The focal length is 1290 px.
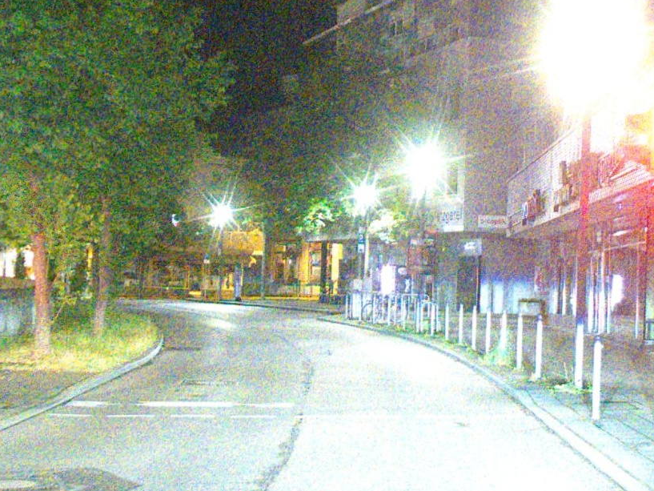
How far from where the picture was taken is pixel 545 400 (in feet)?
53.0

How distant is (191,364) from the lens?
23.4m

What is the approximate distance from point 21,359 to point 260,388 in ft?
16.4

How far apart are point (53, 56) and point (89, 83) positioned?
5.05ft

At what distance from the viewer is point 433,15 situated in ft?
196

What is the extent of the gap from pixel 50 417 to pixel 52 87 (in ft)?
27.5

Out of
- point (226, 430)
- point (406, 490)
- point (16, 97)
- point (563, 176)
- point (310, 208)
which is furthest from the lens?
point (310, 208)

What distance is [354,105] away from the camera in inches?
2058

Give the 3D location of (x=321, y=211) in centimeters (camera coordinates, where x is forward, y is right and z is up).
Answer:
(5466, -22, 134)

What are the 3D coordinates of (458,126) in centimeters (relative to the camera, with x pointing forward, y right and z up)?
(5426, 552, 474)

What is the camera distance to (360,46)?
55821 millimetres

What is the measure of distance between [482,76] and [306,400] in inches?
1523

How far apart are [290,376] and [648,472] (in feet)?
36.2

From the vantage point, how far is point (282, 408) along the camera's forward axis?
50.8ft

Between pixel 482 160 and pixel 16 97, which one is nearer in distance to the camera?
pixel 16 97

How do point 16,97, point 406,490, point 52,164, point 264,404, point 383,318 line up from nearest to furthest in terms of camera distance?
1. point 406,490
2. point 264,404
3. point 16,97
4. point 52,164
5. point 383,318

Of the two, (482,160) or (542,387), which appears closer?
(542,387)

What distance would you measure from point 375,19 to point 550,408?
52.5m

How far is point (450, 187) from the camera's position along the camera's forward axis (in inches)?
2184

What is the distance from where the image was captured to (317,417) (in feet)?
48.2

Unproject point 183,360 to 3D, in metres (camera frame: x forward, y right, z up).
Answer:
(24.80, -2.70, -2.09)

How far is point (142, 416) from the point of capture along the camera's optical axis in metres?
14.9

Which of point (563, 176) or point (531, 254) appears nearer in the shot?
point (563, 176)
